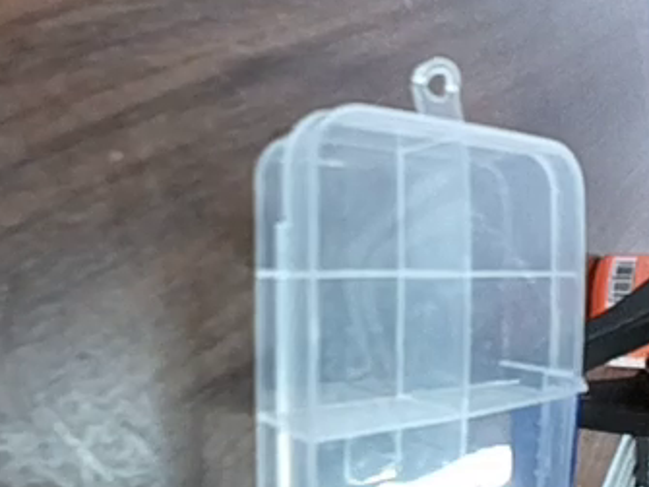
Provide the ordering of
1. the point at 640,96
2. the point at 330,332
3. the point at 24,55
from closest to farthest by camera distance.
1. the point at 24,55
2. the point at 330,332
3. the point at 640,96

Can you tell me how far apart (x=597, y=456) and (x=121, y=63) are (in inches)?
11.55

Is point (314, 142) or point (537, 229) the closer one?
point (314, 142)

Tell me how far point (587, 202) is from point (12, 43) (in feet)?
0.828

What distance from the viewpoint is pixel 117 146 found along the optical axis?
0.295 ft

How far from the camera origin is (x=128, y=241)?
0.091 metres

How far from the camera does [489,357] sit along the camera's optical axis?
4.80 inches

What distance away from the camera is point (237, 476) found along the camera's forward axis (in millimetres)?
106

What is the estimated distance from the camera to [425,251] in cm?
11.3

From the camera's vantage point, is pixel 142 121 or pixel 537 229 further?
pixel 537 229

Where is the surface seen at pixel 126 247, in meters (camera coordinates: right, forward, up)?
(-0.028, 0.091, 0.000)

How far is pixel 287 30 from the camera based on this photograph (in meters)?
0.120

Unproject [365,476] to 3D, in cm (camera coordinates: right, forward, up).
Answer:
(0.8, 11.2, -4.2)

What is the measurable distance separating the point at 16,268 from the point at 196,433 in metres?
0.040

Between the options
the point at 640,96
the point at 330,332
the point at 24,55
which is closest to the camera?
the point at 24,55

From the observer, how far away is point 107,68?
89 mm

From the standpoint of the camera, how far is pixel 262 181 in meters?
0.101

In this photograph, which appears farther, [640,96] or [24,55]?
[640,96]

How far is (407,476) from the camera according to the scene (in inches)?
4.59

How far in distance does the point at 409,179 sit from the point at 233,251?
0.105ft

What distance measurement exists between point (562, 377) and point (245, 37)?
0.087 metres

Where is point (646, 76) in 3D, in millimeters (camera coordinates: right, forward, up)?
(234, 426, 122)
